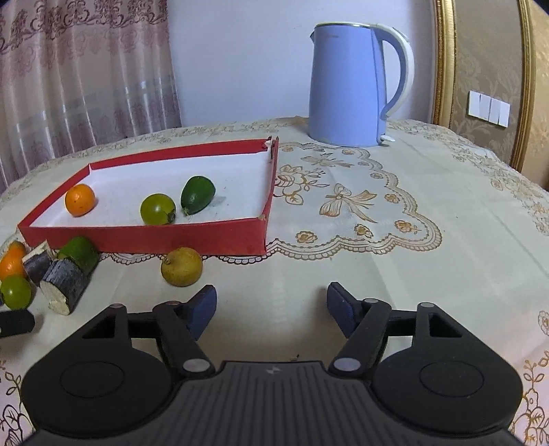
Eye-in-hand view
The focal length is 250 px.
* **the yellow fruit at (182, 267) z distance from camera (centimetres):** 16
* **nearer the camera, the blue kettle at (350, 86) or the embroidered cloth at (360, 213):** embroidered cloth
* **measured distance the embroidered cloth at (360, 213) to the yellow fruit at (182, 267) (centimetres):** 17
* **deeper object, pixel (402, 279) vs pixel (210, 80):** pixel (210, 80)
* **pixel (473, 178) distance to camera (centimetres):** 31
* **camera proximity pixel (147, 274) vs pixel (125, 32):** pixel (147, 274)
